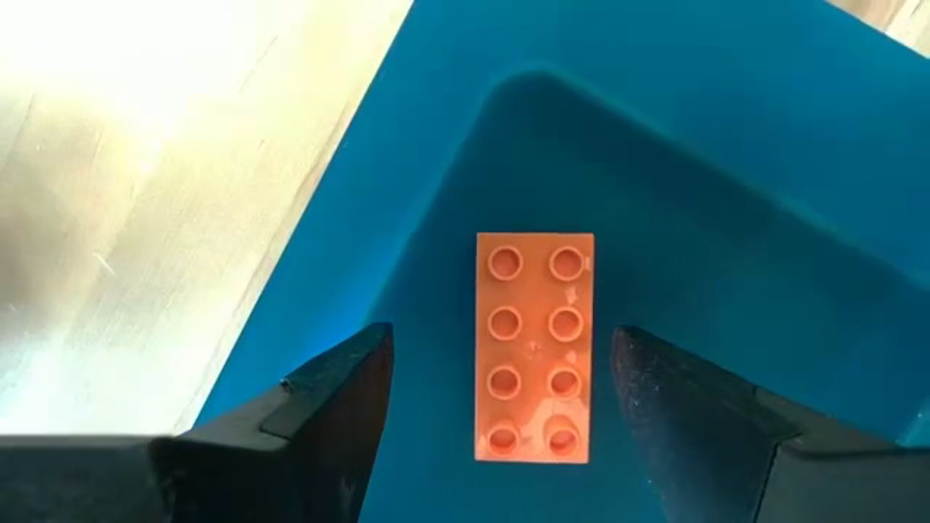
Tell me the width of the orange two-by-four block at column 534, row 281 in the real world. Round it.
Looks like 1 inch.

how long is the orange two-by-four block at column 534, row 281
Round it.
Approximately 2 inches.

